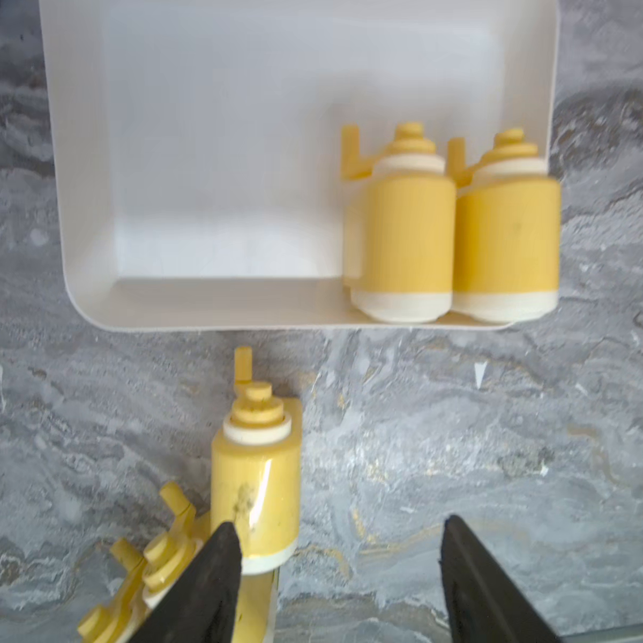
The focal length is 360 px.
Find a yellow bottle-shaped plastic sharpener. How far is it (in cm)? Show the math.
Pixel: (508, 197)
Endpoints: (502, 132), (509, 322)
Size in pixels = √((509 - 502)² + (322 - 132)²) = 190 px
Physical size ≈ 8.8 cm
Depth = focal length × physical size / size in pixels = 360 × 8.8 / 190 = 16.7 cm
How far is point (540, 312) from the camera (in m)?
0.174
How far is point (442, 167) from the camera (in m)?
0.168
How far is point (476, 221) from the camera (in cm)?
17.4
